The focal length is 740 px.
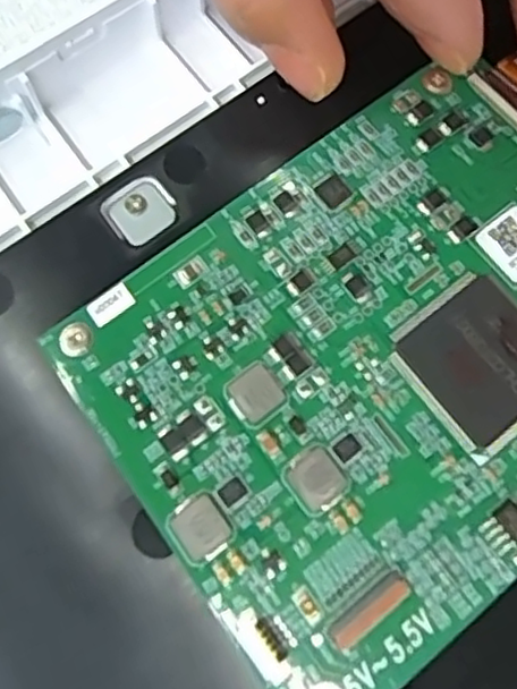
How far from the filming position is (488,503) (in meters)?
0.118

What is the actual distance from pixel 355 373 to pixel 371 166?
3.6 centimetres

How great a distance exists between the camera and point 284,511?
0.380 ft

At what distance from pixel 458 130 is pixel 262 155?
0.116 ft

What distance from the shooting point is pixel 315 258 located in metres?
0.124

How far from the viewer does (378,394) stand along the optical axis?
12.0cm

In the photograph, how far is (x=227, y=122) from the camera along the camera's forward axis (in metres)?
0.133

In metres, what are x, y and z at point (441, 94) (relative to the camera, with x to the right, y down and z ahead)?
(0.034, -0.046, 0.131)

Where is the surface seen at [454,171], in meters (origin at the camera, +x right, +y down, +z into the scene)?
(0.034, -0.031, 0.128)

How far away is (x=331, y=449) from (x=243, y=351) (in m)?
0.020

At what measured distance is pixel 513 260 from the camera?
12.5 cm

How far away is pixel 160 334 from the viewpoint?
0.120 meters

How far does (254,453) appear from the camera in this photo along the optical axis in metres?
0.117

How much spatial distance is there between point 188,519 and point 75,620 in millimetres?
21

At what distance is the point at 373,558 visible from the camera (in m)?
0.116

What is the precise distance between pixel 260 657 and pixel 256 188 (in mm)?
70

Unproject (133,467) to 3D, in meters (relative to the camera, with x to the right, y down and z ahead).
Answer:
(-0.019, 0.018, 0.116)

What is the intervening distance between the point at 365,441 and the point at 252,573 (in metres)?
0.025
